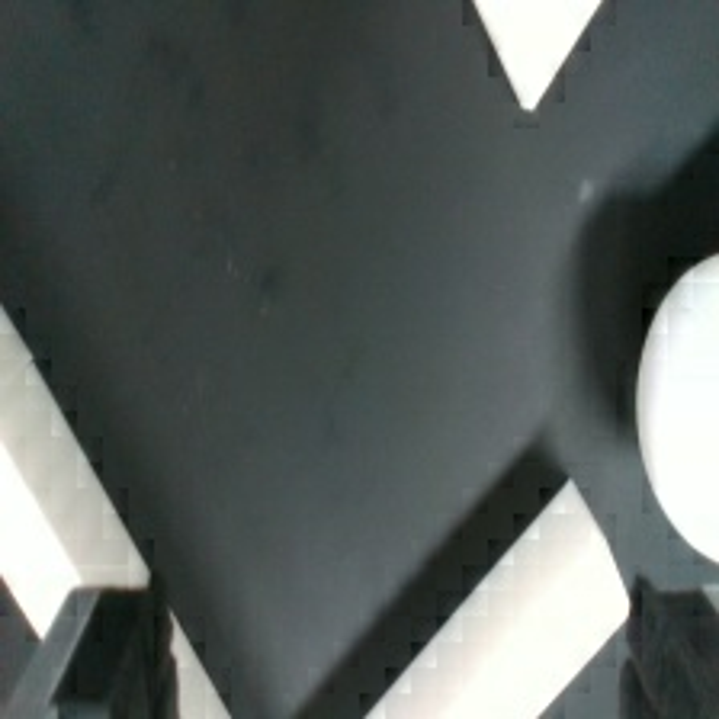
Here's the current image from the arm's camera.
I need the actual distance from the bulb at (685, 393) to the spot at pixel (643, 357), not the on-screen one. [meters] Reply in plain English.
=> The actual distance between the bulb at (685, 393) and the spot at pixel (643, 357) is close to 0.017 meters.
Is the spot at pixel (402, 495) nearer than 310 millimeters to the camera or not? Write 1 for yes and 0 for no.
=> 1
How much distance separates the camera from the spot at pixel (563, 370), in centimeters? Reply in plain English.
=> The estimated depth of the spot at pixel (563, 370) from the camera is 20.3 centimeters.
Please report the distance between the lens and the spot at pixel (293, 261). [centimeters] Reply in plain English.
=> The spot at pixel (293, 261) is at a depth of 19.1 centimeters.
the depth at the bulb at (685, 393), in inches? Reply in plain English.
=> Measured from the camera, the bulb at (685, 393) is 6.6 inches away.
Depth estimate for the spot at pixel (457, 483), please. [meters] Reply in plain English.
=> Looking through the camera, the spot at pixel (457, 483) is about 0.209 meters away.
